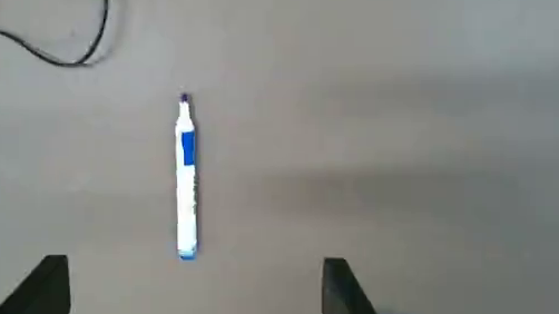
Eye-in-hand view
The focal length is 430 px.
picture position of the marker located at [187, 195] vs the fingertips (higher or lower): higher
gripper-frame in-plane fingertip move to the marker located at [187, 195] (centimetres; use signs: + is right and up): [-2, -3]
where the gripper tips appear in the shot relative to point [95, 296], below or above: above
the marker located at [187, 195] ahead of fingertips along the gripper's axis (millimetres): 197
